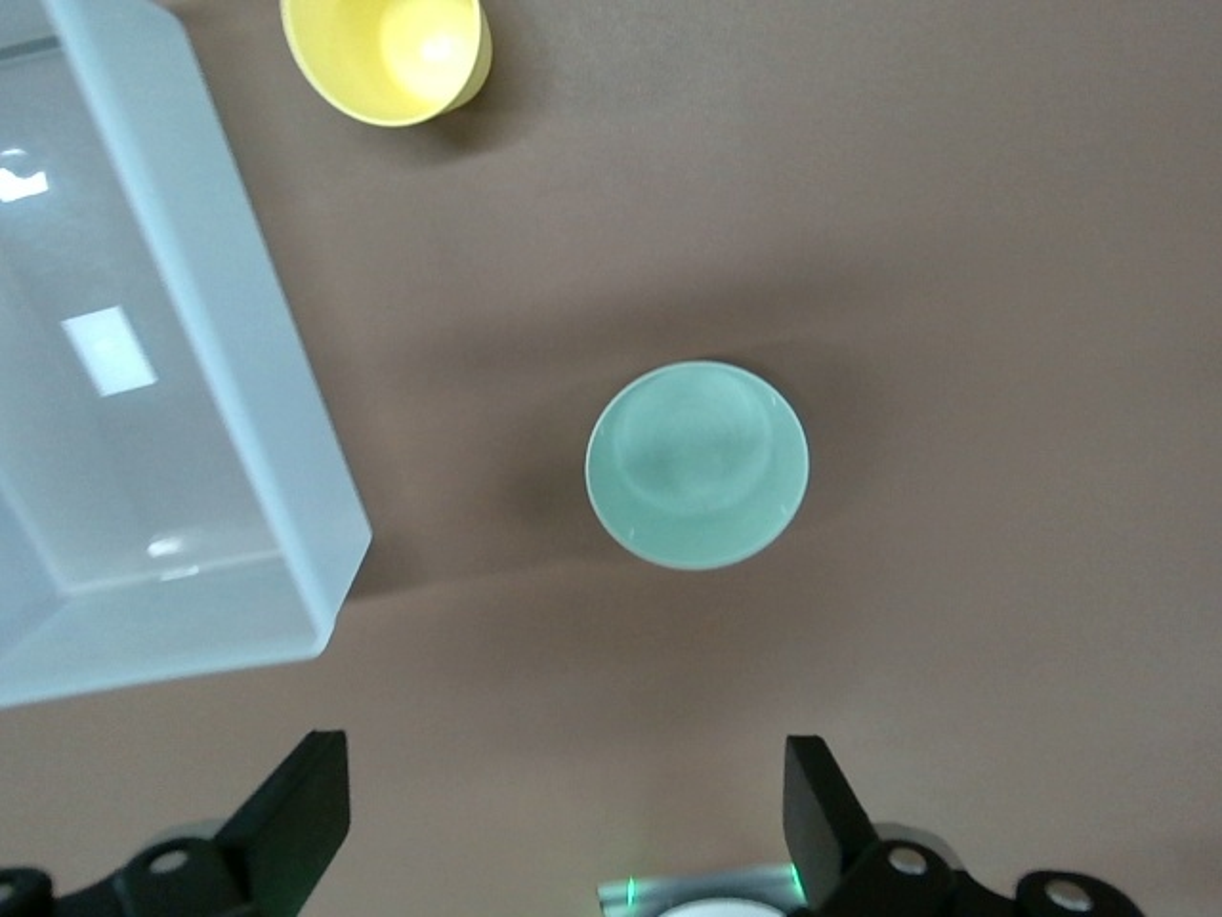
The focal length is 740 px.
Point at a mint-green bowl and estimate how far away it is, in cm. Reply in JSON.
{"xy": [697, 459], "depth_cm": 43.9}
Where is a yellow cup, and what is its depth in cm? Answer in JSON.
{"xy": [392, 62], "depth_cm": 35.8}
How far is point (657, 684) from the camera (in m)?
0.504
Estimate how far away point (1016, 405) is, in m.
0.421
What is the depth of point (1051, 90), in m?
0.357
